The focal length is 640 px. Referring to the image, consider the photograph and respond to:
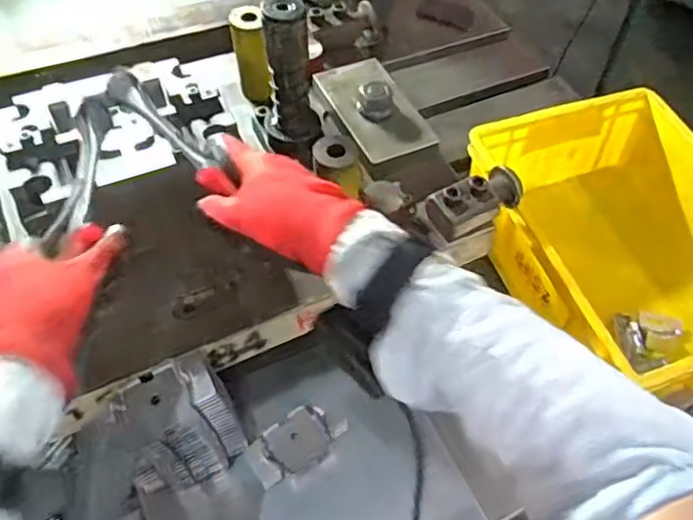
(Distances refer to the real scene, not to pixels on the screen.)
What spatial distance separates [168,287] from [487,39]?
0.68 metres

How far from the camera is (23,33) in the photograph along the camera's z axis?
3.598 ft

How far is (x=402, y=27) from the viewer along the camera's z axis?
1017mm

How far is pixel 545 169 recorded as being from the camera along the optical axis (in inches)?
32.48

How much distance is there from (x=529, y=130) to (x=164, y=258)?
421 mm

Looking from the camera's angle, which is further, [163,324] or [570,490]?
[163,324]

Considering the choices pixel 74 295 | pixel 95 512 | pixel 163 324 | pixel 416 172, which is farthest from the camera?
pixel 416 172

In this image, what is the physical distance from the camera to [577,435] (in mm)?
324

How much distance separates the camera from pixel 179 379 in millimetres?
533

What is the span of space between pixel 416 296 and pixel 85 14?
997 mm

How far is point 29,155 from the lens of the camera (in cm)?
54.2

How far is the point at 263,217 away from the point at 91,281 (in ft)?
0.34

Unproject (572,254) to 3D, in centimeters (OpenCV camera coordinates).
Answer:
(29.5, -0.7, 80.5)

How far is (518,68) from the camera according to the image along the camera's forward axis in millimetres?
1028

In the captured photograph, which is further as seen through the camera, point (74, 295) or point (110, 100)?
point (110, 100)

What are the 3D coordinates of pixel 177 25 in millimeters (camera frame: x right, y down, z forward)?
(-240, -339, 941)

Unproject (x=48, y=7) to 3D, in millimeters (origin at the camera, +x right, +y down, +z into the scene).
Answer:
(-503, -434, 1141)

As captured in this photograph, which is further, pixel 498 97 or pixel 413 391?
pixel 498 97

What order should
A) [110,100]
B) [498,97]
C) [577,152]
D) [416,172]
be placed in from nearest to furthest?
[110,100] → [416,172] → [577,152] → [498,97]

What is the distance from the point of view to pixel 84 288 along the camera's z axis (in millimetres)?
381

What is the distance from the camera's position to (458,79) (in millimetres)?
991

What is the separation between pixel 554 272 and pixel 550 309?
0.06m

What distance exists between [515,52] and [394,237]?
2.535ft
